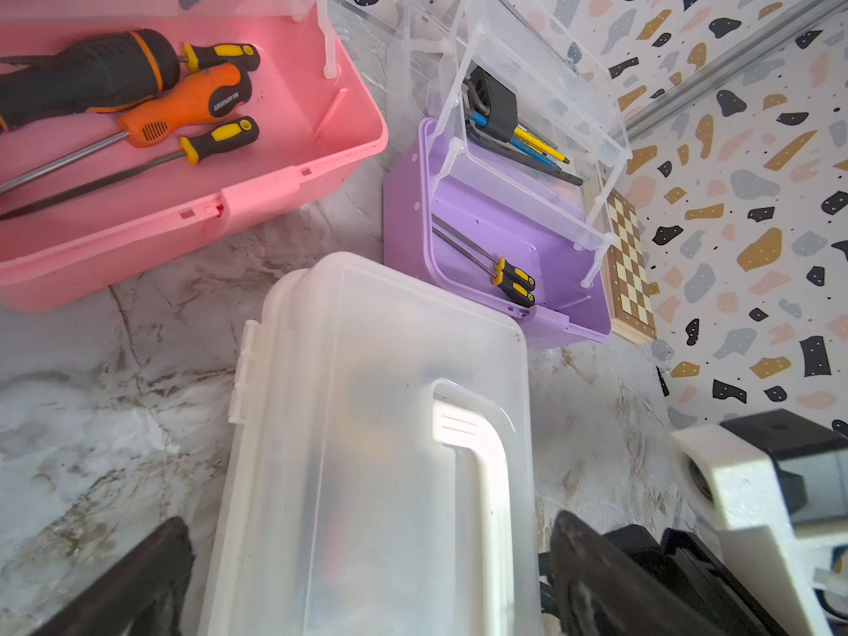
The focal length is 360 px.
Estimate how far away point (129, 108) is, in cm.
23.8
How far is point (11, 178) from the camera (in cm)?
20.5
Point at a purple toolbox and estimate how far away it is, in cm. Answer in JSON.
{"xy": [556, 274], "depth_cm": 45.3}
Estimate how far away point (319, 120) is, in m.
0.31
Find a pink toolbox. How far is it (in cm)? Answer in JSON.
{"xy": [48, 257], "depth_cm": 15.0}
